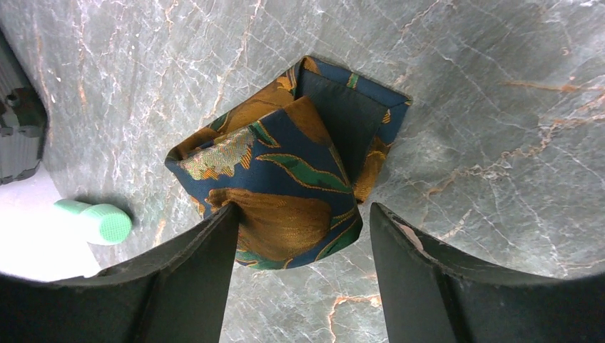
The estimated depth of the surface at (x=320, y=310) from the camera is 213 millimetres.
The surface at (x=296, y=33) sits 157 millimetres from the camera.
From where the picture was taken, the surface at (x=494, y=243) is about 133 millimetres away.
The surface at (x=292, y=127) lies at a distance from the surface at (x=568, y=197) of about 107 millimetres.
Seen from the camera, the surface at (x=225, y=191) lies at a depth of 129 millimetres.
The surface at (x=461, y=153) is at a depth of 129 millimetres.
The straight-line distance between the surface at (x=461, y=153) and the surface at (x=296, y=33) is 98 millimetres.
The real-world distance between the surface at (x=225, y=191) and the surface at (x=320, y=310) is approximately 129 millimetres.
